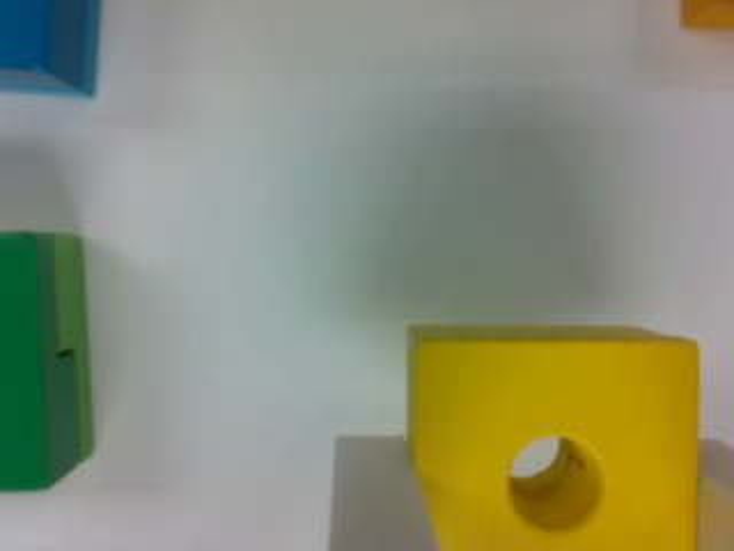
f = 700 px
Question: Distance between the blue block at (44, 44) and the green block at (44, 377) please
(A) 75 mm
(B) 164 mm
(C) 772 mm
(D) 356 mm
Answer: (A)

